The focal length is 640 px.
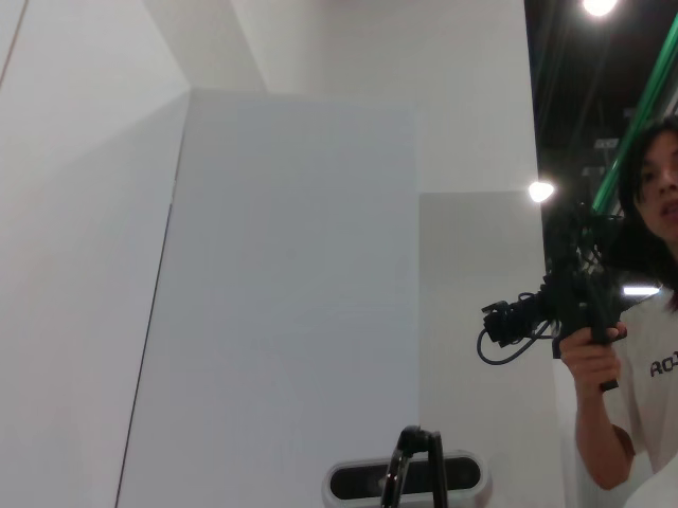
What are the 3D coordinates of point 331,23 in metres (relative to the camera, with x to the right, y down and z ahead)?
(-0.002, -0.877, 2.438)

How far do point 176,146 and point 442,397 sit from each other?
111.1 centimetres

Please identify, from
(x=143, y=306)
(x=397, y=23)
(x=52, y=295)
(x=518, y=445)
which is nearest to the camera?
(x=52, y=295)

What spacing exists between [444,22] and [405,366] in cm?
187.4

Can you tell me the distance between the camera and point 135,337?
2.849ft

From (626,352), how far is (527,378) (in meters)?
0.739

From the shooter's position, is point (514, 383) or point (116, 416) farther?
point (514, 383)

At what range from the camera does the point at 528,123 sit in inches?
86.68

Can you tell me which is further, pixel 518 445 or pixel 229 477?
pixel 518 445

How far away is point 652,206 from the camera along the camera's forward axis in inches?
40.97

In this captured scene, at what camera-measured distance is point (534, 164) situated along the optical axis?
2129mm

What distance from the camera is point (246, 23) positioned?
1449mm

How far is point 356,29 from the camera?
241.9cm

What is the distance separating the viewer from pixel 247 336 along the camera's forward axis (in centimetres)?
90.2

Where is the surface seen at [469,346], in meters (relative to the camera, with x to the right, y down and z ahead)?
(0.397, 0.259, 1.858)

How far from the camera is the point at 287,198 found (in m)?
0.994

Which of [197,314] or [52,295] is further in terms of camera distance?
[197,314]

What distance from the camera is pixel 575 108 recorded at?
4.174m

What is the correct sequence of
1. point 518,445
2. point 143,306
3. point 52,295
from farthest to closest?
point 518,445
point 143,306
point 52,295

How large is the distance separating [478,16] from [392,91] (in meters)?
0.470

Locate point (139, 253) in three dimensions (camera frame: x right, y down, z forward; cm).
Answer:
(-26.3, -0.5, 88.5)

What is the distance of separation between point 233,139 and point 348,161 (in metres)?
0.188

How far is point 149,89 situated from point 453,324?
1230 millimetres
